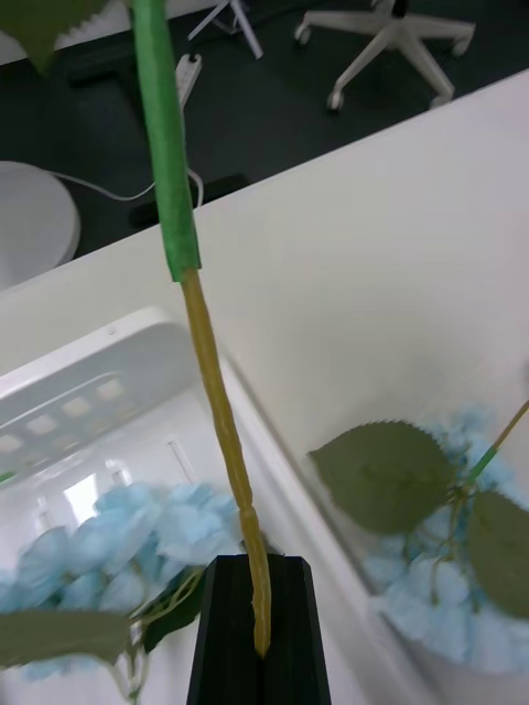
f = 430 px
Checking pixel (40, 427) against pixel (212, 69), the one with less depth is pixel (40, 427).
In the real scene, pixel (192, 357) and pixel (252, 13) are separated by 1.98 m, point to point.
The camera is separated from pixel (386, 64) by 1.65 m.
